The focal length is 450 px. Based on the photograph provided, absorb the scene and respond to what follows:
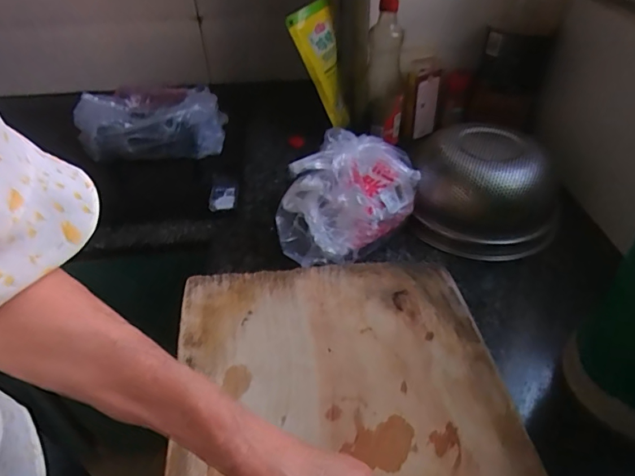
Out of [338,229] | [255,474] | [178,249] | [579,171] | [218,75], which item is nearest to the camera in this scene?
[255,474]

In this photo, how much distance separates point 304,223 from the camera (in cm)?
52.7

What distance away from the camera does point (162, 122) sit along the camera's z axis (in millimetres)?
715

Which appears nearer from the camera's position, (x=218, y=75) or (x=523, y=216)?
(x=523, y=216)

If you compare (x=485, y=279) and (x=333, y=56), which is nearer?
(x=485, y=279)

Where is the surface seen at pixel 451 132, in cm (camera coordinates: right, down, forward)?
(19.1, -15.0, 63.5)

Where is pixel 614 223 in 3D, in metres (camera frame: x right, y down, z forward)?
(0.570, -0.028, 0.844)

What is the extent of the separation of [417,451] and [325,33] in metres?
0.622

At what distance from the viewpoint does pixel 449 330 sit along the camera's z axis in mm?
449

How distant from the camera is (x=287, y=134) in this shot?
806 millimetres

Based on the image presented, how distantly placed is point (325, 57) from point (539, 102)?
354 millimetres

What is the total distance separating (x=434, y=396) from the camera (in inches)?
15.55

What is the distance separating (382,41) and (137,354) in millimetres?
589

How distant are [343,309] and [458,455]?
0.572 feet

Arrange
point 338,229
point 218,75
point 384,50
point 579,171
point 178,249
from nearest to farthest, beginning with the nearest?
point 338,229 → point 178,249 → point 384,50 → point 579,171 → point 218,75

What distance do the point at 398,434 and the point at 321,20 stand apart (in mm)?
604

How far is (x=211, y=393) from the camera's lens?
0.916ft

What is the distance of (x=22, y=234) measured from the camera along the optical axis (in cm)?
27.0

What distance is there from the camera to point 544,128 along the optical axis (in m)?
0.748

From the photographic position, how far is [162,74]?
0.980 m

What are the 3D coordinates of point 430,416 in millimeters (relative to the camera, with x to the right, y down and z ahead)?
(98, 155, 382)

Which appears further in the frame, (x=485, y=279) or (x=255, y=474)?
(x=485, y=279)

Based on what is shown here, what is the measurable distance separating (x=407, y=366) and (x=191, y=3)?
0.820 m
